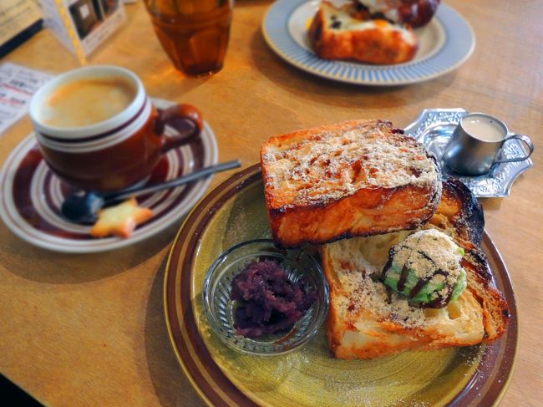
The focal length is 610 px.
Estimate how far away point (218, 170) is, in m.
0.455
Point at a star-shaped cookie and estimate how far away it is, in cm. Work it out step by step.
Pixel: (120, 219)
Endpoints: (90, 231), (149, 209)
Size in pixels = √((149 - 90)² + (231 - 209)²) = 63 px
Real size ≈ 4.4 cm
Depth = focal length · real size / size in pixels = 610 · 4.4 / 63 = 42.6 cm
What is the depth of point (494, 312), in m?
0.370
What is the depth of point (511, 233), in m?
0.450
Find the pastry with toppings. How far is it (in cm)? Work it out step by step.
Pixel: (413, 285)
Endpoints: (327, 322), (484, 256)
Size in pixels = √((484 - 327)² + (322 - 256)²) = 170 px
Real size ≈ 10.4 cm
Depth = focal length · real size / size in pixels = 610 · 10.4 / 170 = 37.3 cm
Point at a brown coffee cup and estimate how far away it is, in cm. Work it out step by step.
Pixel: (106, 136)
Endpoints: (31, 118), (196, 136)
Size in pixels = √((196 - 31)² + (136 - 118)²) = 166 px
Real size ≈ 11.9 cm
Depth = focal length · real size / size in pixels = 610 · 11.9 / 166 = 43.7 cm
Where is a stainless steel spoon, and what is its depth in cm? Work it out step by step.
Pixel: (97, 200)
Endpoints: (62, 213), (241, 163)
Size in pixels = √((241 - 62)² + (213 - 163)²) = 186 px
Real size ≈ 13.3 cm
Depth = focal length · real size / size in pixels = 610 · 13.3 / 186 = 43.6 cm
